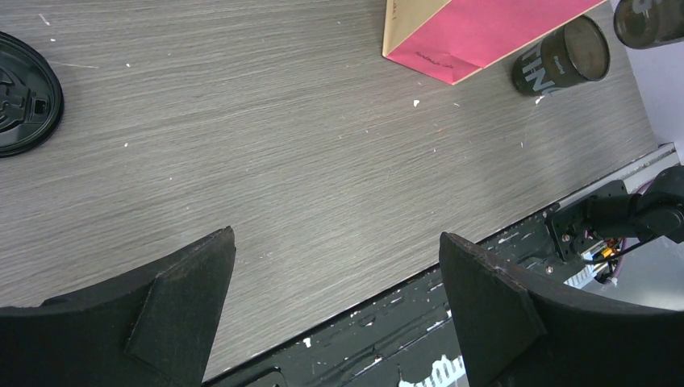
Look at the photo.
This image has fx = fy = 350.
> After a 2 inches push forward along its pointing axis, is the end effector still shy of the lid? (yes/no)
Yes.
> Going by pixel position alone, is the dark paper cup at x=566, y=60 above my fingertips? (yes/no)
Yes.
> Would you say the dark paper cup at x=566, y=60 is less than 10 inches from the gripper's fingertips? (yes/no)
No.
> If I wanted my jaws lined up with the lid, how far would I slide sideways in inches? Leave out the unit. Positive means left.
9.3
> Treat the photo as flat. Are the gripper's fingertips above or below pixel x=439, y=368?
Above.
